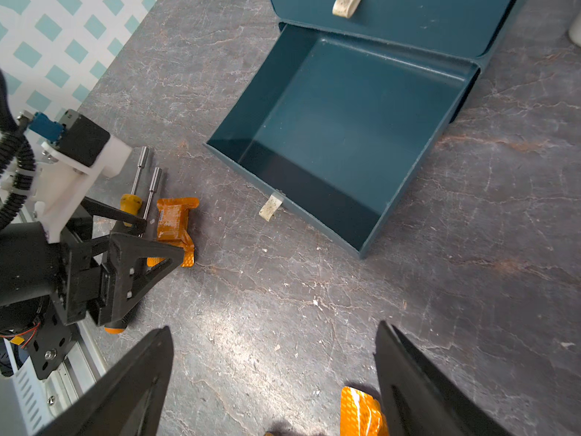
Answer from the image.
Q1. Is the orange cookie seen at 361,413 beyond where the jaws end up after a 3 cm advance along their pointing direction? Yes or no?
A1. yes

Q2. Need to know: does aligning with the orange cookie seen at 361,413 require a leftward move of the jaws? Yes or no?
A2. no

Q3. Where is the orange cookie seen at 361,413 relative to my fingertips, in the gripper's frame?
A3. right: 7.1 cm, down: 13.3 cm, forward: 4.4 cm

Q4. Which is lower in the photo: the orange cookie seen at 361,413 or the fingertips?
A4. the orange cookie seen at 361,413

